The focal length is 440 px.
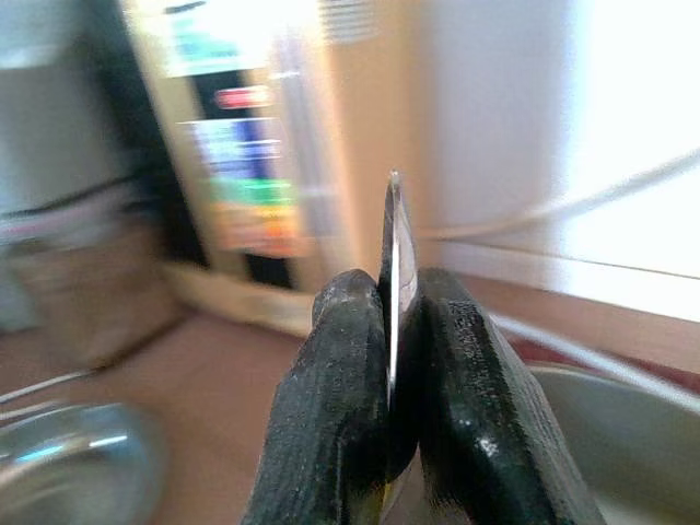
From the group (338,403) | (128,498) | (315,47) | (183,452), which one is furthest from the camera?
(183,452)

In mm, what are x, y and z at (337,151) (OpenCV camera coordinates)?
(-7, -62, 259)

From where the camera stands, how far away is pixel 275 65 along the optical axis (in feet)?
0.78

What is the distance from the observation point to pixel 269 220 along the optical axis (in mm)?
300

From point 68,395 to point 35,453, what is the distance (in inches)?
3.17

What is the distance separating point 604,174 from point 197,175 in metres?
0.30

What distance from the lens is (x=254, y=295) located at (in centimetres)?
35.4

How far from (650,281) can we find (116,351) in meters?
0.46

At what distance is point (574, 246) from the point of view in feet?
1.21

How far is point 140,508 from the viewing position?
257 mm

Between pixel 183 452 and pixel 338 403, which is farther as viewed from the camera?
pixel 183 452

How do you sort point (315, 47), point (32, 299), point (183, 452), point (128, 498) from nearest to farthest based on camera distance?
point (315, 47)
point (128, 498)
point (183, 452)
point (32, 299)

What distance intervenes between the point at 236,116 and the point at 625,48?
0.26 meters

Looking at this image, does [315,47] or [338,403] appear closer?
[338,403]

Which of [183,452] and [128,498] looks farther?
[183,452]

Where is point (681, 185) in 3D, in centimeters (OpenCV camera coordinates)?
(23.8, -4.9, 30.7)

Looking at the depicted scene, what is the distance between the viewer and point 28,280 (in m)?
0.33

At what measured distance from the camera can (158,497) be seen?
0.26 m

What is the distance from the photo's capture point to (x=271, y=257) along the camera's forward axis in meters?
0.32

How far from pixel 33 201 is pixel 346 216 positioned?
0.820 ft

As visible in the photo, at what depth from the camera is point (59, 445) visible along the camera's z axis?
0.29m

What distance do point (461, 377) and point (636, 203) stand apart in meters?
0.34

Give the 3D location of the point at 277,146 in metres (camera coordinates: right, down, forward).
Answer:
(-0.043, -0.067, 0.266)
